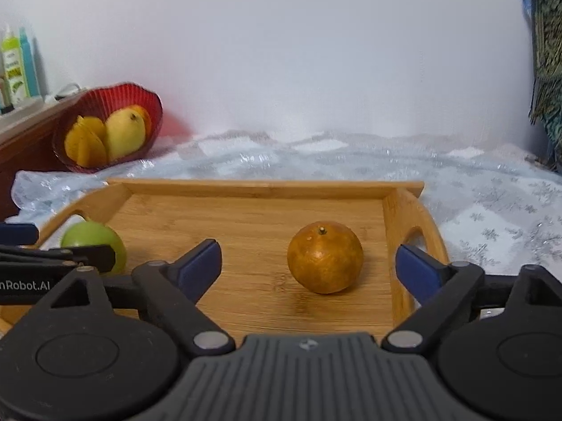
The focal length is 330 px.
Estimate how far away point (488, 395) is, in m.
0.038
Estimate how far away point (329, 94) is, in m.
0.617
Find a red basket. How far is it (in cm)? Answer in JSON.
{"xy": [99, 102], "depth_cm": 58.8}
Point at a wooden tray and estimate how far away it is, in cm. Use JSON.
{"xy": [161, 219], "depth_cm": 33.0}
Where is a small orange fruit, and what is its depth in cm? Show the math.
Pixel: (324, 255)
Edge pixels: (287, 257), (363, 257)
Span in pixels = 363 - 287 = 76 px
Actual span ≈ 5.3 cm
Depth = focal length × actual span / span in pixels = 330 × 5.3 / 76 = 23.0 cm
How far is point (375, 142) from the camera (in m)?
0.566
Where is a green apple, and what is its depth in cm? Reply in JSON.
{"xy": [86, 233], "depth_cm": 21.9}
